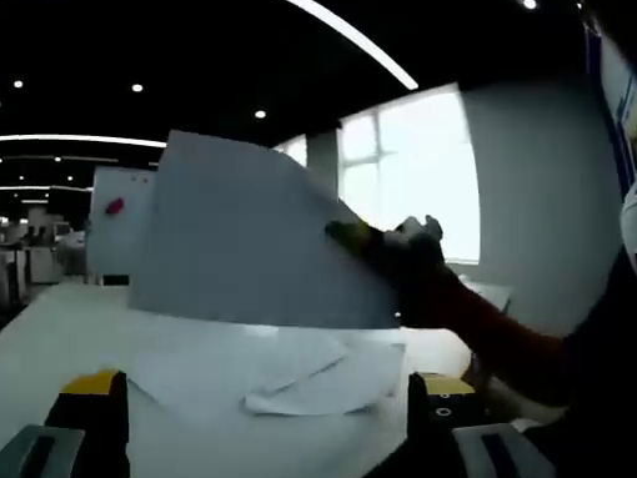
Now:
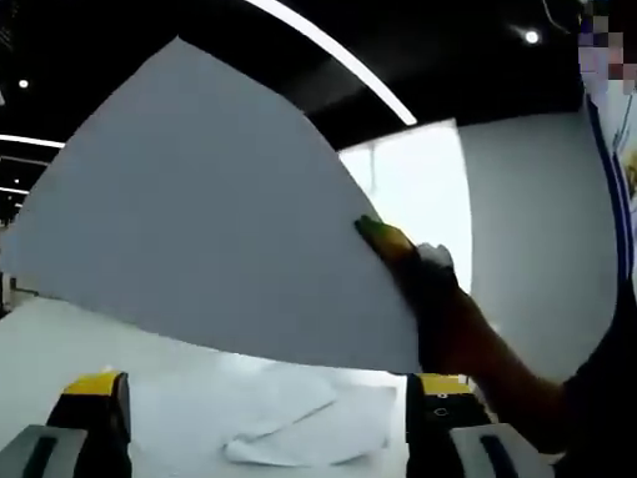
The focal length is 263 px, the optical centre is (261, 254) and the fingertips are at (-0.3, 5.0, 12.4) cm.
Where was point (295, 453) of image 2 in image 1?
[308, 404]
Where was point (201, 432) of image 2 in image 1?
[220, 389]
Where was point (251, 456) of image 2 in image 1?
[268, 408]
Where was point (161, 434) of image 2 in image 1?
[183, 394]
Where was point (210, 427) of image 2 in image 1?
[228, 385]
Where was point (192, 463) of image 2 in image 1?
[214, 416]
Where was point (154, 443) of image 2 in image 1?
[177, 402]
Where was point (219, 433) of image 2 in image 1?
[236, 389]
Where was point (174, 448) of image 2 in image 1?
[195, 405]
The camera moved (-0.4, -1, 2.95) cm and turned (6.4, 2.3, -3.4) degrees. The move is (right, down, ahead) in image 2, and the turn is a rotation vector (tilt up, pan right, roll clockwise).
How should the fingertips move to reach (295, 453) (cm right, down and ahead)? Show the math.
In image 1: (308, 404)
Lens distortion: too large to triangulate
Depth ≈ 25.2 cm
Right of the camera ≈ 4.2 cm
Down from the camera ≈ 24.4 cm
Offset = (right, down, depth) − fingertips = (4.2, 24.4, 25.2) − (-0.3, 5.0, 12.4) = (4.5, 19.4, 12.8) cm
Between the fingers? no
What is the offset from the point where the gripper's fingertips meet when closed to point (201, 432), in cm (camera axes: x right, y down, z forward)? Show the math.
In image 1: (220, 389)
Lens distortion: too large to triangulate
Depth ≈ 28.1 cm
Right of the camera ≈ -7.8 cm
Down from the camera ≈ 23.4 cm
Offset = (right, down, depth) − fingertips = (-7.8, 23.4, 28.1) − (-0.3, 5.0, 12.4) = (-7.5, 18.4, 15.7) cm
Between the fingers? no
